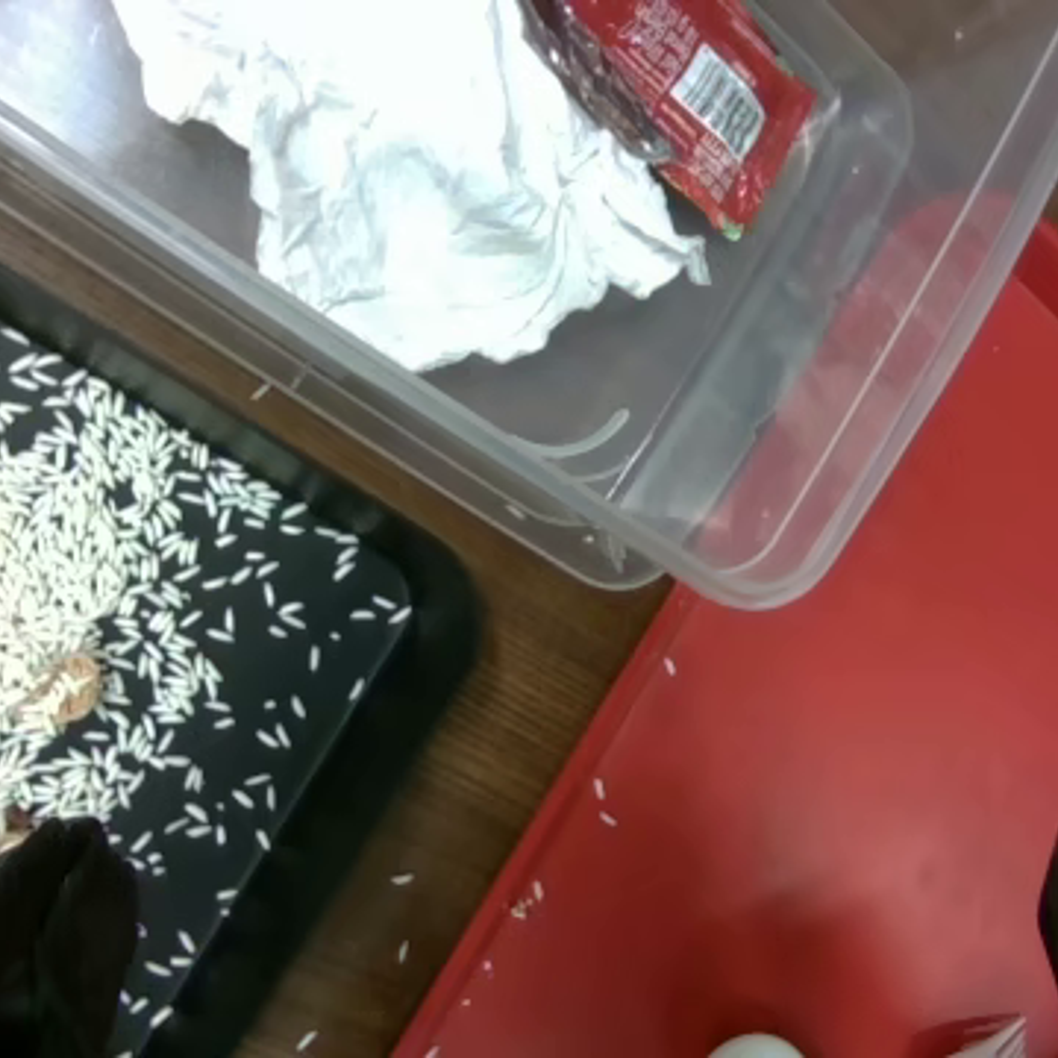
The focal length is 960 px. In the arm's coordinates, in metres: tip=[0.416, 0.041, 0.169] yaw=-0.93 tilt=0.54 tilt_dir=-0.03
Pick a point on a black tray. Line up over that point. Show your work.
Black tray: pixel (374, 686)
Going straight down, the gripper lands at: (359, 627)
Gap right in the image ≈ 0.005 m
Gap up in the image ≈ -0.017 m
Image right, in the arm's axes = (cos(yaw), sin(yaw)) = (cos(-0.93), sin(-0.93)) = (0.598, -0.802)
Image up, in the arm's axes = (-sin(yaw), cos(yaw)) = (0.802, 0.598)
Move = gap right × image right + gap up × image up = 0.005 × (0.598, -0.802) + (-0.017) × (0.802, 0.598) = (-0.011, -0.014) m
Goal = tip + move = (0.416, 0.041) + (-0.011, -0.014) = (0.405, 0.027) m
Length of the move = √((-0.011)² + (-0.014)²) = 0.018 m
Lined up to begin with (within 0.02 m)? 0.018 < 0.02, so yes
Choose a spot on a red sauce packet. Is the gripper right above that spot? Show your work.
Red sauce packet: pixel (695, 60)
Going straight down, the gripper lands at: (359, 627)
Gap right in the image ≈ 0.089 m
Gap up in the image ≈ 0.158 m
Image right, in the arm's axes = (cos(yaw), sin(yaw)) = (cos(-0.93), sin(-0.93)) = (0.598, -0.802)
Image up, in the arm's axes = (-sin(yaw), cos(yaw)) = (0.802, 0.598)
Move = gap right × image right + gap up × image up = 0.089 × (0.598, -0.802) + 0.158 × (0.802, 0.598) = (0.180, 0.023) m
Goal = tip + move = (0.416, 0.041) + (0.180, 0.023) = (0.596, 0.064) m
Length of the move = √(0.180² + 0.023²) = 0.181 m
Lined up (within 0.02 m)? 0.181 ≥ 0.02, so no
